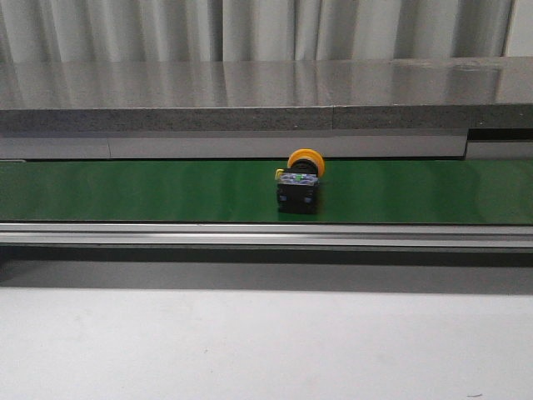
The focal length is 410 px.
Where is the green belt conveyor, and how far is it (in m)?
(230, 202), 0.391 m
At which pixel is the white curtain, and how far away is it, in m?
(32, 31), 1.254 m
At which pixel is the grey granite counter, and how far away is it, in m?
(37, 97), 1.301 m
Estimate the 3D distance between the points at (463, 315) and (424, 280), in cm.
5.2
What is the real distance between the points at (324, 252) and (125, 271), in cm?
20.4
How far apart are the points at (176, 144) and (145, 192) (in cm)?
29.4
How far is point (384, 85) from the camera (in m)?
1.26
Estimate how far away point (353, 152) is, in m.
0.69
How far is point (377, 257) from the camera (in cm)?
42.3
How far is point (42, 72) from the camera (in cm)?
130.2
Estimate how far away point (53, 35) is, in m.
1.32
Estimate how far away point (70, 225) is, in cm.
36.9
